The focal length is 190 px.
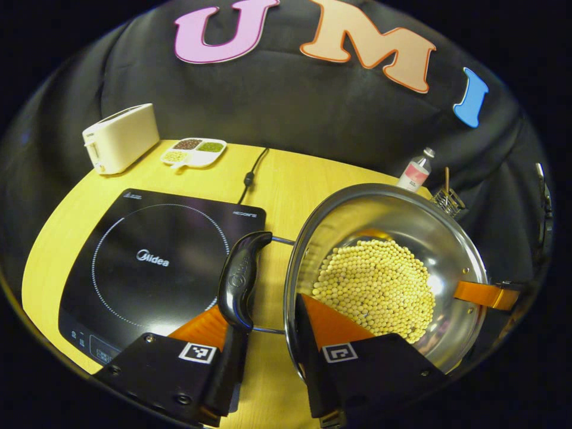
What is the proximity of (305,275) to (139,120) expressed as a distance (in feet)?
1.68

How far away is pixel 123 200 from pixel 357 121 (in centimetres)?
54.4

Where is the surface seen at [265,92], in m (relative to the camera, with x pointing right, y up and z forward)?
(-0.041, 0.331, 0.363)

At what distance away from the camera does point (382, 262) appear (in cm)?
20.0

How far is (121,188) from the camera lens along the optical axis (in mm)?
291

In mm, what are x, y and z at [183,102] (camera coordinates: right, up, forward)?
(-261, 342, 367)

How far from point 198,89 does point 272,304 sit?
0.54 metres

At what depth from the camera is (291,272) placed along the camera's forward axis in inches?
4.85

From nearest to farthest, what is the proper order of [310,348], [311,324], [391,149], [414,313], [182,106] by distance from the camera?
[310,348]
[311,324]
[414,313]
[182,106]
[391,149]

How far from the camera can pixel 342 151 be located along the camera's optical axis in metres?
0.49

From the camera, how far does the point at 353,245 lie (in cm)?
21.2

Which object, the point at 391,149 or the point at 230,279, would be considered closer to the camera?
the point at 230,279

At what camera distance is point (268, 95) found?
37.2 cm

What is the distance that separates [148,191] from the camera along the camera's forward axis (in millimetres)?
252

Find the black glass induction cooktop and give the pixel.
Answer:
[151, 262]

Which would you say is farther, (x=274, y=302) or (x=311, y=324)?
(x=274, y=302)

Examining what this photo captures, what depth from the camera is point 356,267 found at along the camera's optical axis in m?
0.19

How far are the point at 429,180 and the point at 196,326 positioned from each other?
71.1 centimetres
